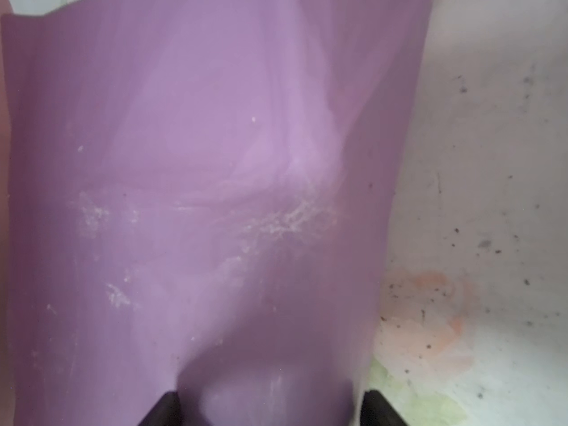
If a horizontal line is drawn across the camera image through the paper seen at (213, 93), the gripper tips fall below it.
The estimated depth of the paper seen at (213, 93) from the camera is 0.071 m.
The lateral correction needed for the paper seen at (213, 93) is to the left.
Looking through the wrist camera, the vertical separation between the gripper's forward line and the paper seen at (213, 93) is 0.084 m up.
